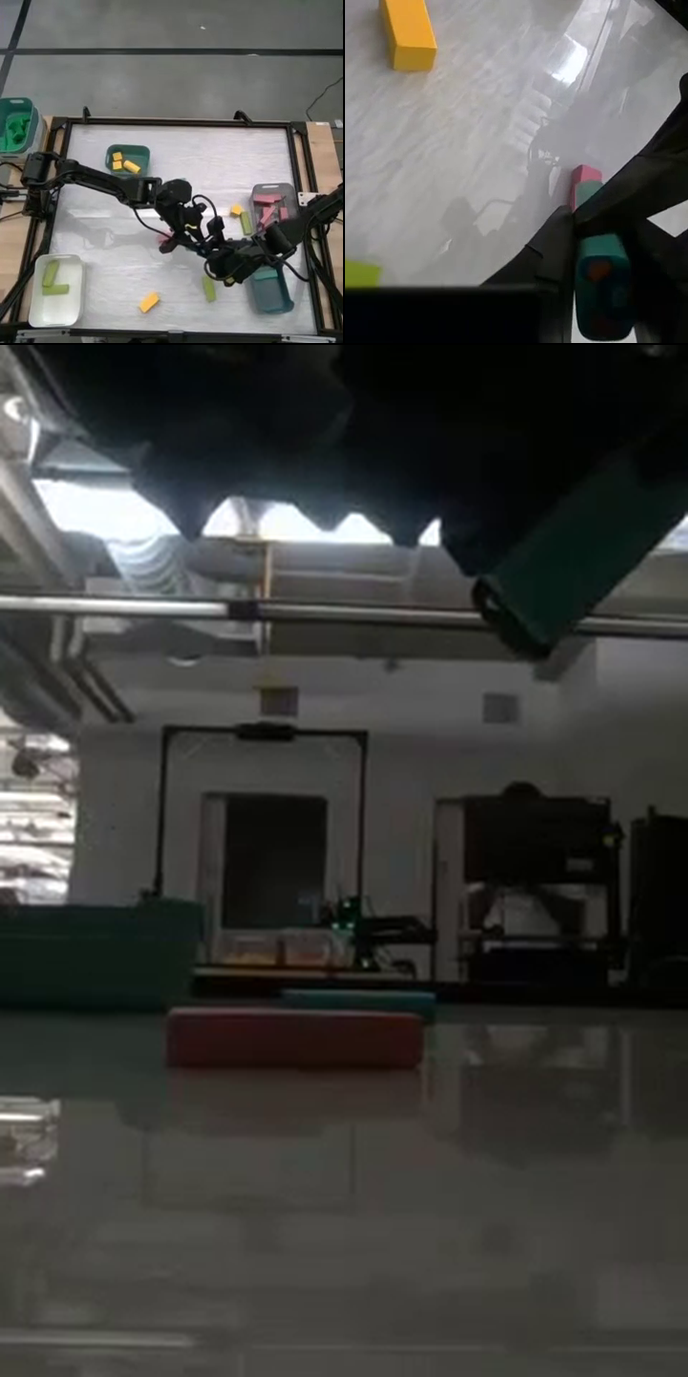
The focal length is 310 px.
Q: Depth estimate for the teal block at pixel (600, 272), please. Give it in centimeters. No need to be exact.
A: 8
